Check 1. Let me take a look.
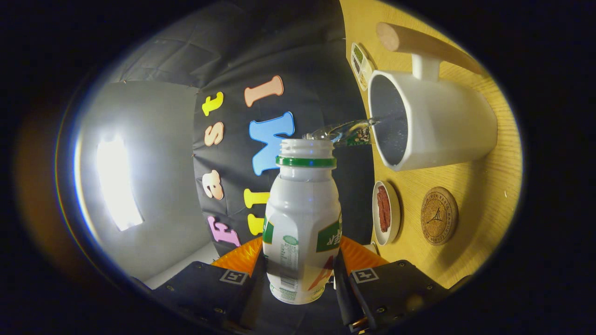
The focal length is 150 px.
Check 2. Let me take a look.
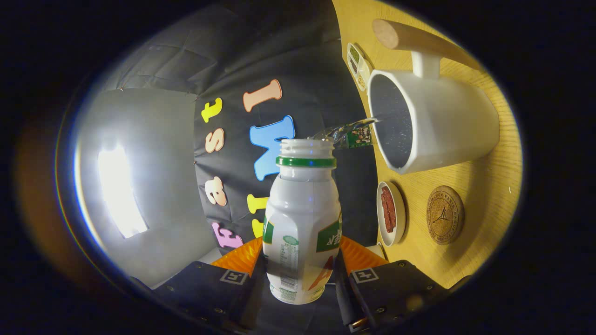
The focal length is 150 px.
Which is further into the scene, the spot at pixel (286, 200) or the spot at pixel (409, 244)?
spot at pixel (409, 244)
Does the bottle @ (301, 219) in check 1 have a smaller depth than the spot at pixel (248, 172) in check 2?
yes
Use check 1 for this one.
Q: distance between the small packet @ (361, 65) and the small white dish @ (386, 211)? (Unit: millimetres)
509
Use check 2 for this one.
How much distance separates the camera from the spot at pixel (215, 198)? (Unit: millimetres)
985
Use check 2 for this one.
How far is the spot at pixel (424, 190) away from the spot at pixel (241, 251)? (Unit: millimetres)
276
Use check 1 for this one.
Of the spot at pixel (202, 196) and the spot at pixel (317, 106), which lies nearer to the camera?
spot at pixel (317, 106)
